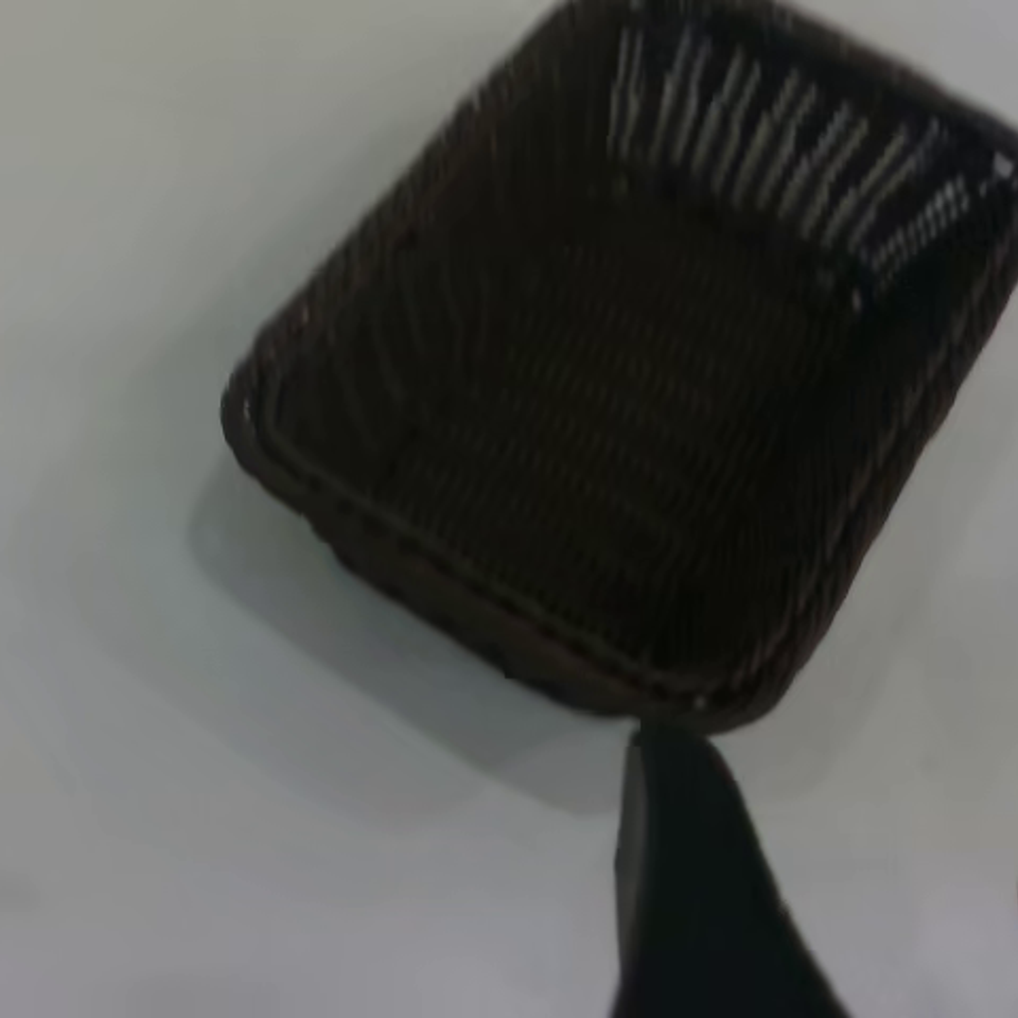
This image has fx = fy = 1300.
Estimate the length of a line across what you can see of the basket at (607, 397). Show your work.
True size ~ 19.8 cm
Edges: (393, 190), (903, 485)
Size in pixels = sqrt((903 - 393)**2 + (485 - 190)**2) = 589 px
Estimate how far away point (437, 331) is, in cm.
50.1
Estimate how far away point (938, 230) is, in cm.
51.9
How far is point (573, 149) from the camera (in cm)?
53.3
